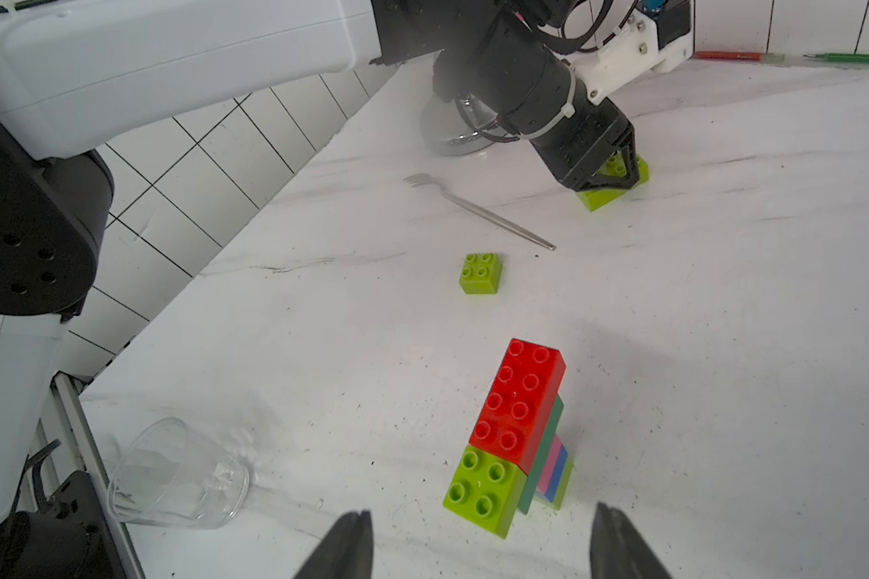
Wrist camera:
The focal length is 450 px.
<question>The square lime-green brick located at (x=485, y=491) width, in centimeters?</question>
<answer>3.5 centimeters.</answer>
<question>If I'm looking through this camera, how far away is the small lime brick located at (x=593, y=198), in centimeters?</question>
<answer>43.2 centimeters.</answer>
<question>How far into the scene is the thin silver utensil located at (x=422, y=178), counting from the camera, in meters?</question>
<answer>0.567 meters.</answer>
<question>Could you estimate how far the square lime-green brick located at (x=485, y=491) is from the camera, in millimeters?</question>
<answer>229 millimeters.</answer>
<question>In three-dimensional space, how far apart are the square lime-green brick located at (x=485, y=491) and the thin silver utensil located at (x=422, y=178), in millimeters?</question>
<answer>407 millimeters.</answer>
